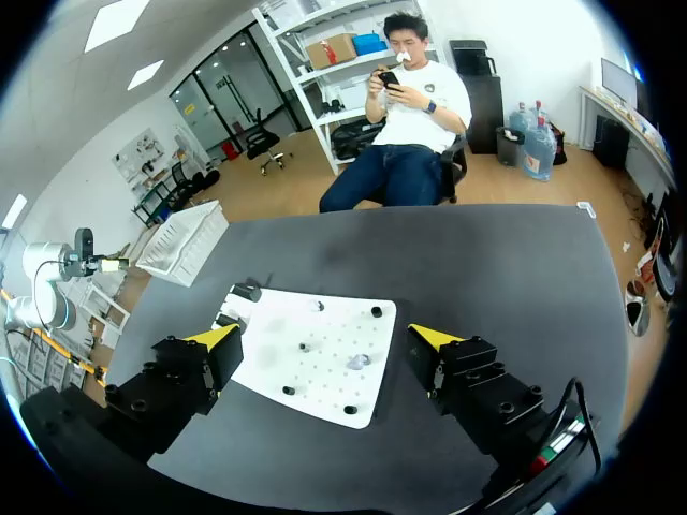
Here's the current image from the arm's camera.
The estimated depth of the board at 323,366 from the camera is 9.7 in.
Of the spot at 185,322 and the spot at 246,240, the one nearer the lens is the spot at 185,322.
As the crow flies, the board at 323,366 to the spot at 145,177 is 174.9 in.
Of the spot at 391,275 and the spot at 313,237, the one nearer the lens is the spot at 391,275.
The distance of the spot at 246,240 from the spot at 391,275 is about 13.7 in.
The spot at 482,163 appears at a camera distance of 57.7 in.
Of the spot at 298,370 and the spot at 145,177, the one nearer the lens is the spot at 298,370.
